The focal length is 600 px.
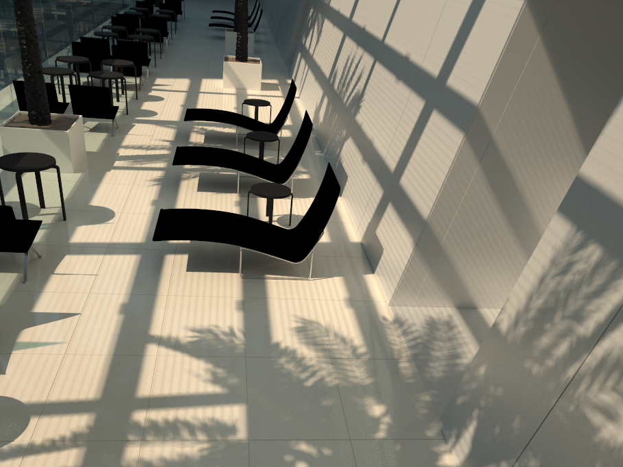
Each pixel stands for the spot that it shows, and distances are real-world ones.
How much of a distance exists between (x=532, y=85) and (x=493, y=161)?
749 millimetres

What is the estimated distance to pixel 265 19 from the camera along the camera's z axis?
3289 cm

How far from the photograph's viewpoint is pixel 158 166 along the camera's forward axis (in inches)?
408

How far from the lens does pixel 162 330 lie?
229 inches

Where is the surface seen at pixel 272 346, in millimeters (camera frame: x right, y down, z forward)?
(-386, 1102, 5746)

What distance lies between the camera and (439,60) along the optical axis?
7.21 m

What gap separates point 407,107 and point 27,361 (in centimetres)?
531

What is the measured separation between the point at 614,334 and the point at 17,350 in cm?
482

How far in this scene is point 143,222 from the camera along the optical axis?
816cm

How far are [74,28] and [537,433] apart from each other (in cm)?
1674

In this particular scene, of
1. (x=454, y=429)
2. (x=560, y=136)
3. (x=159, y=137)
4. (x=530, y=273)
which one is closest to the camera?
(x=530, y=273)

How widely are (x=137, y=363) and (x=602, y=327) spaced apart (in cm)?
381

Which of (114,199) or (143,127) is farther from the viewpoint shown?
(143,127)

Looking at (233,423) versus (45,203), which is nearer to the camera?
(233,423)

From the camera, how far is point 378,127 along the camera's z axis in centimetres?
886

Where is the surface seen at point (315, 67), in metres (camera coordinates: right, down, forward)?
(0.09, -3.88, 15.11)

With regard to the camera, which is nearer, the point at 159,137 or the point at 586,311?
the point at 586,311

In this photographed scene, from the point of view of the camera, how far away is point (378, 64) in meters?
9.67

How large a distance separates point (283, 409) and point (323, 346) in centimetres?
107

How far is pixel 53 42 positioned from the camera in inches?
566

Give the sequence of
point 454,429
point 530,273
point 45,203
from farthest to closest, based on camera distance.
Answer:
1. point 45,203
2. point 454,429
3. point 530,273

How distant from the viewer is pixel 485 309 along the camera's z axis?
6.87 meters

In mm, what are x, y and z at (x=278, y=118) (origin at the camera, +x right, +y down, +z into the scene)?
(-656, -2211, 12302)
